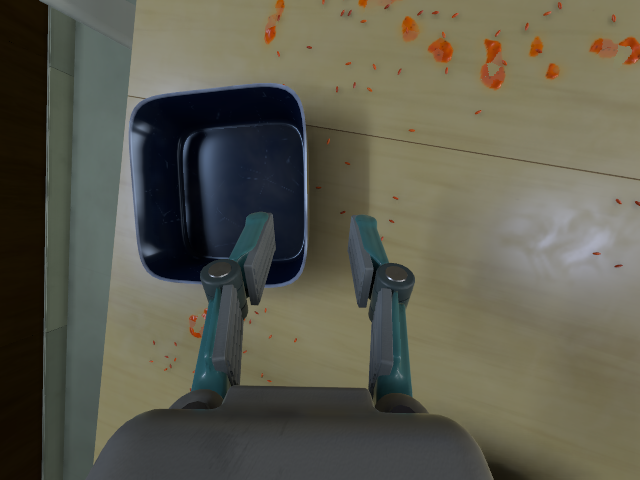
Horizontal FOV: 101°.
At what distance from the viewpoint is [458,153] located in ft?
0.737

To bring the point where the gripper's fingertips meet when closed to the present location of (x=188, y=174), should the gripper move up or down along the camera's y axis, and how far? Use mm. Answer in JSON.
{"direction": "up", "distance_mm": 73}

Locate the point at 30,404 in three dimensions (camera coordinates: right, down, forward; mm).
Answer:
(-1397, 794, 1267)

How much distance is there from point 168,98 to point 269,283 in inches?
7.05

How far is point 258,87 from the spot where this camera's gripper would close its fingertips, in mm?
147

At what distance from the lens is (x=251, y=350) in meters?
0.287

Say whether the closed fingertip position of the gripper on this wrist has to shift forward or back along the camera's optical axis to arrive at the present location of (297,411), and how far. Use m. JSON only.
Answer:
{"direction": "back", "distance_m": 0.083}

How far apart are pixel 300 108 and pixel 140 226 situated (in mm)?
180

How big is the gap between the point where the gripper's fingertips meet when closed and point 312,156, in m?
0.141

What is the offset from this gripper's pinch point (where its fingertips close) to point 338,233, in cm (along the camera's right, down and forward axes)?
(2.2, -1.0, 11.7)

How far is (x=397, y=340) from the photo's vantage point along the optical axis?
0.079m

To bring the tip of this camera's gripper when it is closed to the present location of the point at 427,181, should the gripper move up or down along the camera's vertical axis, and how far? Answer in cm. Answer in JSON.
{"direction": "up", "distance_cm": 5.5}

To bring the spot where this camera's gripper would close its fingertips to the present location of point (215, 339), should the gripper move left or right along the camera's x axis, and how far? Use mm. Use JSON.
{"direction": "left", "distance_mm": 26}

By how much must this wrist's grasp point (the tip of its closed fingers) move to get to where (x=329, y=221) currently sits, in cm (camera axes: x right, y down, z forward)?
(1.4, -2.1, 11.7)

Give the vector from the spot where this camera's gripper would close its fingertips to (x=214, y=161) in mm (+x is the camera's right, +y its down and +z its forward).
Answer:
(-103, -84, 132)

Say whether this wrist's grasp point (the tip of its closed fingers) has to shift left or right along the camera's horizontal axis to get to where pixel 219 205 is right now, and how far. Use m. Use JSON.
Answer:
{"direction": "left", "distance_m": 0.100}

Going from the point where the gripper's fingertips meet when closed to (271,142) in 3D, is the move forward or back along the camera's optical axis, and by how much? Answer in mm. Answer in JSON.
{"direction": "forward", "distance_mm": 118}

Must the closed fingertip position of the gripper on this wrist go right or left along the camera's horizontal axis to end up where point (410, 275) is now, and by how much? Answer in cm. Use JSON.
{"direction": "right", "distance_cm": 3.9}

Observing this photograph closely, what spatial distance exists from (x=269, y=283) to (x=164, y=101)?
18.2cm

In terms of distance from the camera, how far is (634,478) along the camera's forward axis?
0.223m
